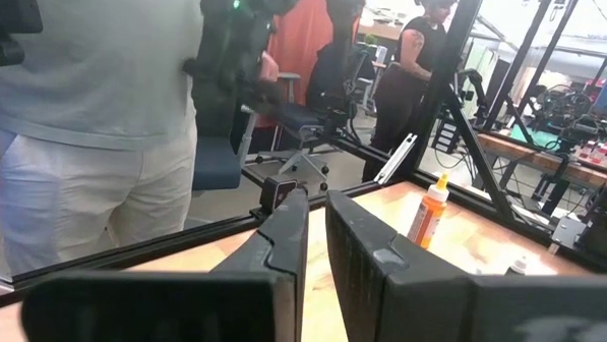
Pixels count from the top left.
> If an object sitting exactly at the photo's centre swapped places with the grey shirt near (95, 93), which way would the grey shirt near (95, 93) move, right or left?
Right.
> Facing the lens head-on, would the orange bottle near (434, 201) be off to your right or left?
Left.
> To drag the grey shirt near (95, 93) toward the centre of the photo, which way should it be pulled, right or left?
Right.
> If the gripper moves left in the camera's view, relative to the orange bottle near (434, 201) is it heading toward it or away from it?
Away from it.
